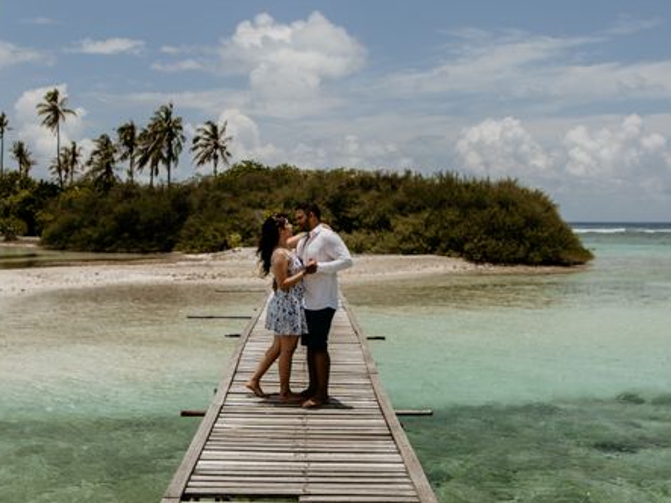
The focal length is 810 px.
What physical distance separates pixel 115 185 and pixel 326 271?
55.3 m

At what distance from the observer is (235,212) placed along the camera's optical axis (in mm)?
49928

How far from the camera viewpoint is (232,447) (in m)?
7.34

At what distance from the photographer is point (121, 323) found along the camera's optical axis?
60.9ft

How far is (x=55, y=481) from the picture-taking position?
795cm

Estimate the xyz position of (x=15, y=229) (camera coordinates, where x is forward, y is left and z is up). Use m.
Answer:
(73.43, 29.65, 2.01)

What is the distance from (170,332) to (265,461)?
1070 centimetres

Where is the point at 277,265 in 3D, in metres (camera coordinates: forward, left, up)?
(8.25, 0.60, -0.15)

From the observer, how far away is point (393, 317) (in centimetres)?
2063

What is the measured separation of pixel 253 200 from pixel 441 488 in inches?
1694

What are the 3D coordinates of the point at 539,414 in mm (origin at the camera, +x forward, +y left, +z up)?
(11172, -2738, -2204)

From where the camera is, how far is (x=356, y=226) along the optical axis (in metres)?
44.7

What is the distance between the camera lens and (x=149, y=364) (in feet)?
44.8

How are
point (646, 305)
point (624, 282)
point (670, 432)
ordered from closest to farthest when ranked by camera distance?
point (670, 432), point (646, 305), point (624, 282)

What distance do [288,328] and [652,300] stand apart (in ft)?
65.3

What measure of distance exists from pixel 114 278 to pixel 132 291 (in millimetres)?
4731

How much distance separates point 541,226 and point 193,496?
35682mm

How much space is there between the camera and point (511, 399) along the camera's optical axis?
11973mm

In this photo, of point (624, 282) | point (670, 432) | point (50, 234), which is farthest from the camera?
point (50, 234)

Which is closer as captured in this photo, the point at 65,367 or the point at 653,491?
the point at 653,491

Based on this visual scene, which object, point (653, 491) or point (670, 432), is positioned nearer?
point (653, 491)

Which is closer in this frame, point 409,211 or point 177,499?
point 177,499

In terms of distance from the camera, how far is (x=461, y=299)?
24974mm
